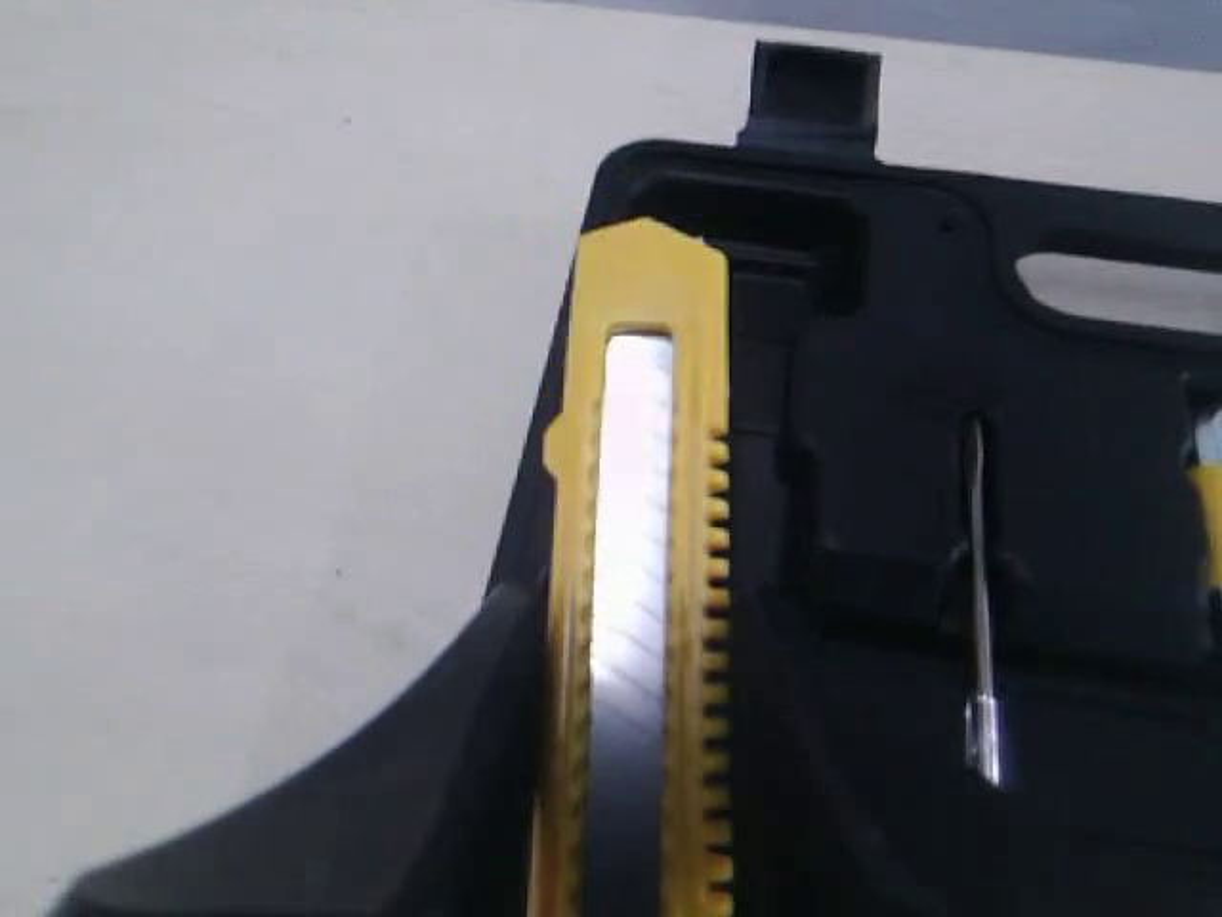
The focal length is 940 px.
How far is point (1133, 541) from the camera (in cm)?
16.5
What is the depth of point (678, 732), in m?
0.107
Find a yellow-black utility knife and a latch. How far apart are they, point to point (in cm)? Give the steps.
Yellow-black utility knife: at (640, 574), depth: about 11.4 cm
Latch: at (818, 86), depth: about 23.0 cm
Offset across the image: about 11.0 cm
Depth offset = 23.0 - 11.4 = 11.6 cm
Straight-line distance = sqrt(offset across the image^2 + depth offset^2) = sqrt(11.0^2 + 11.6^2) = 16.0 cm
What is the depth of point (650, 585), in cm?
11.3
